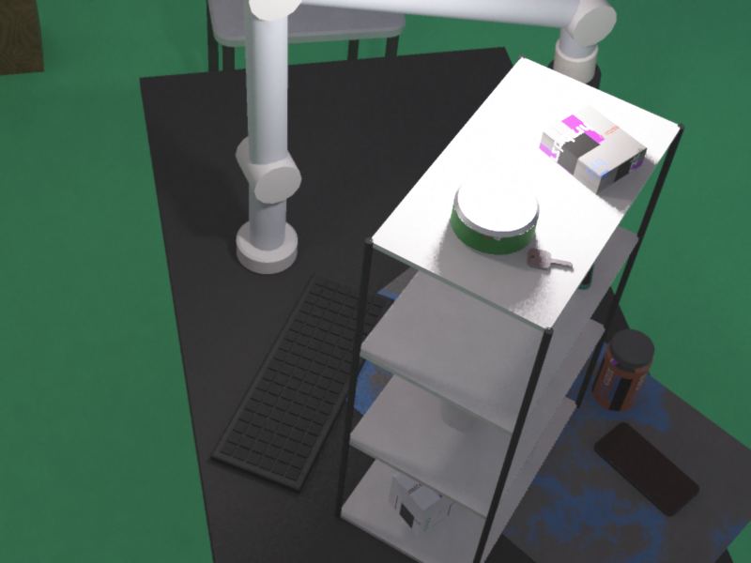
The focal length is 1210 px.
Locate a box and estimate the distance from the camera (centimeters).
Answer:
(592,148), 125.3 centimeters

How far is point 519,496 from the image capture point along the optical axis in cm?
163.5

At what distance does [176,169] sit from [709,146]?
1789 mm

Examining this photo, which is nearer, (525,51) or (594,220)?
(594,220)

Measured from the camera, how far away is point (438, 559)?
1.566 m

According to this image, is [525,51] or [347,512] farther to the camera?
[525,51]

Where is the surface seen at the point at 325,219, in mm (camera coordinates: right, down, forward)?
(-80, -100, 1941)

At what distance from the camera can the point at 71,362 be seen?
2.661 m

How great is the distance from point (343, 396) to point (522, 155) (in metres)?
0.558

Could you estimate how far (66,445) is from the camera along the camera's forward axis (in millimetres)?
2527

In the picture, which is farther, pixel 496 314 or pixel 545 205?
pixel 496 314

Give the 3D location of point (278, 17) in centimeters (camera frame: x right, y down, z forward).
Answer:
(-11.9, -32.4, 149.1)

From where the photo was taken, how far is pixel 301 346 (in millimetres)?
1753

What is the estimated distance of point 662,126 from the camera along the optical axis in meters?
1.324

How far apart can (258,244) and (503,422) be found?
671 mm

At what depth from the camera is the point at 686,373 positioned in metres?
2.777

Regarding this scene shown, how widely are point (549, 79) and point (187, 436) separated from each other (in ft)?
4.765

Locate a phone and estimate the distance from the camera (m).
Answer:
(647, 468), 1.678 m

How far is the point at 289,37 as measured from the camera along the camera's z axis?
2.721 m
